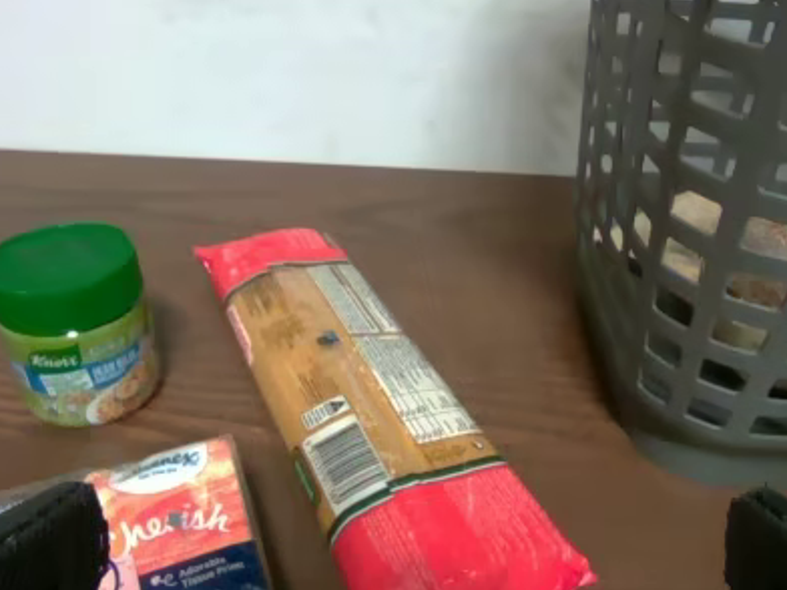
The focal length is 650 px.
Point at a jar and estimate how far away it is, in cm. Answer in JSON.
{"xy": [61, 269], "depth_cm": 29.0}
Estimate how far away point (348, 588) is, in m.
0.247
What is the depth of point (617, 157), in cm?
32.3
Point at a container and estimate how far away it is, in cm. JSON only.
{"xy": [729, 67], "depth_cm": 21.1}
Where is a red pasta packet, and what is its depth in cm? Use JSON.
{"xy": [458, 560], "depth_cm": 23.9}
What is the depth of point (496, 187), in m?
0.591
